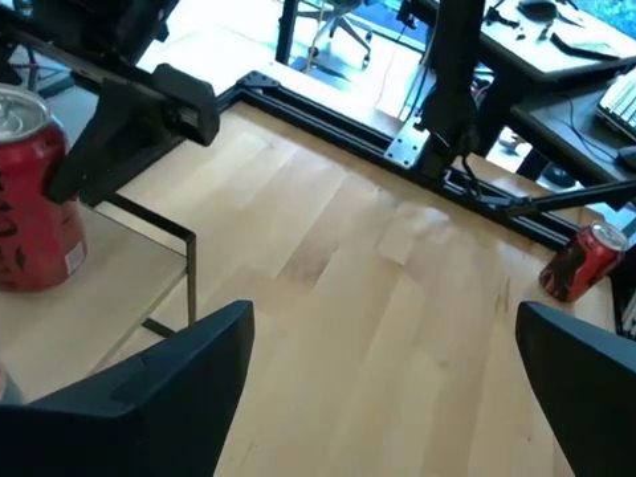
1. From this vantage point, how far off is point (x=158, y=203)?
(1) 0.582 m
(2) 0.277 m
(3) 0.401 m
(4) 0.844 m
1
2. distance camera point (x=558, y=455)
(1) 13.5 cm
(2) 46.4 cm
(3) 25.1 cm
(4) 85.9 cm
2
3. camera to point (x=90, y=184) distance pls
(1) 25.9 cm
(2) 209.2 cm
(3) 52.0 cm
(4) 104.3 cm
1
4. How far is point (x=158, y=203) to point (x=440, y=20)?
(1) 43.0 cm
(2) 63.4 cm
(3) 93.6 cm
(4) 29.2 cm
1
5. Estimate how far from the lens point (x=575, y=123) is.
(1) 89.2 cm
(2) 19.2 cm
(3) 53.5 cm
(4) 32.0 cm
1
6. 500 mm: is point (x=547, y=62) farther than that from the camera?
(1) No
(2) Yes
2
